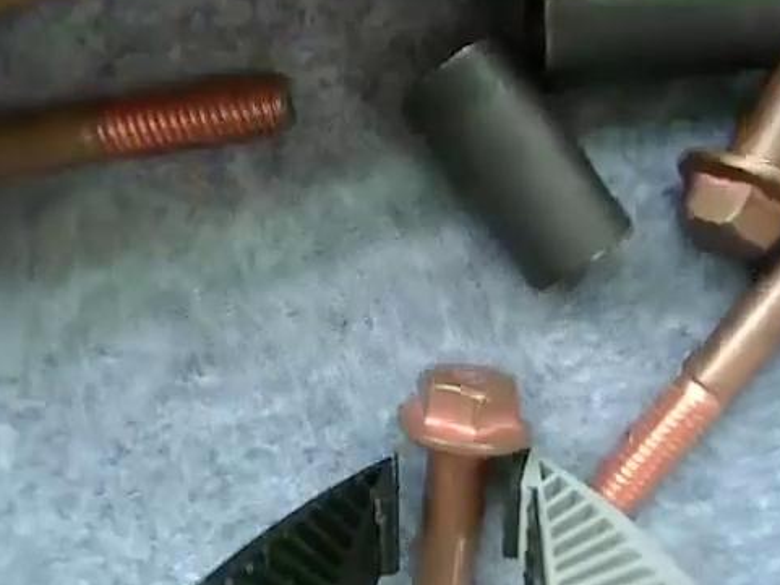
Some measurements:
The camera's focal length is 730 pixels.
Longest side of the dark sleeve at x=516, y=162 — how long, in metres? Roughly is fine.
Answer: I'd guess 0.03m.
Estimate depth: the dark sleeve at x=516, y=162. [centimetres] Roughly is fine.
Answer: Its depth is about 9cm.
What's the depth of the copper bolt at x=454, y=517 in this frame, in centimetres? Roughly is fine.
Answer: Estimated at 11cm.
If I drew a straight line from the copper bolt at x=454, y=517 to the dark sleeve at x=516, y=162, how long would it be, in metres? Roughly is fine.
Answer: approx 0.05m
